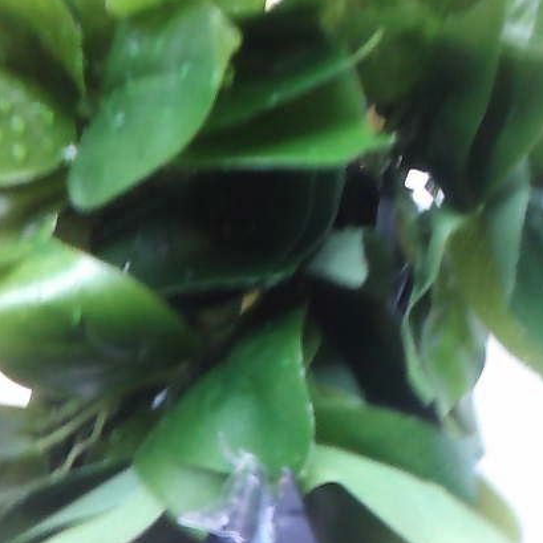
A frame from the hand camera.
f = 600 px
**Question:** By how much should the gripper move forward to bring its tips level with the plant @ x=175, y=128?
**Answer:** approx. 35 millimetres

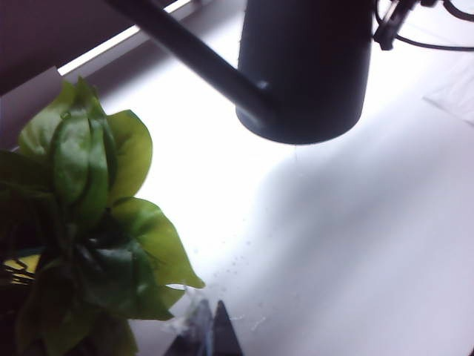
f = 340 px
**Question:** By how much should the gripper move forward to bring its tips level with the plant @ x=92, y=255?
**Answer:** approx. 82 millimetres

